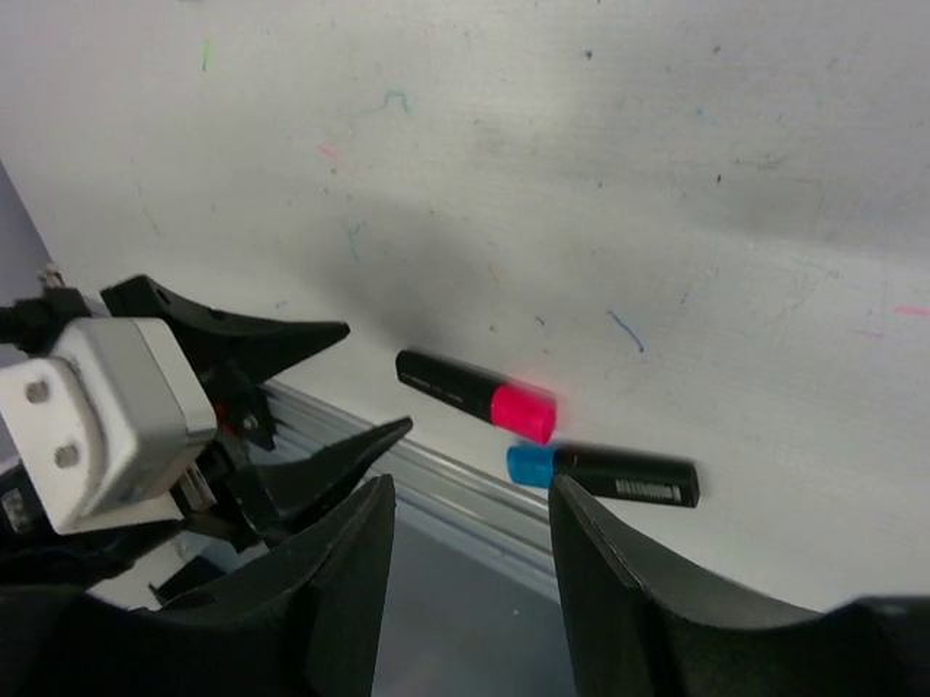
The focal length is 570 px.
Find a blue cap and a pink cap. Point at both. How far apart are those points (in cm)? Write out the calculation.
Blue cap: pixel (528, 461), depth ≈ 32.3 cm
Pink cap: pixel (525, 413), depth ≈ 30.5 cm
Difference in the image plane ≈ 2.9 cm
Depth difference = 32.3 - 30.5 = 1.8 cm
Total distance = √(difference in the image plane² + depth difference²) = √(2.9² + 1.8²) = 3.4 cm
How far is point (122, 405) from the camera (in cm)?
14.2
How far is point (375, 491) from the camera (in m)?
0.128
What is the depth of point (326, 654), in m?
0.081
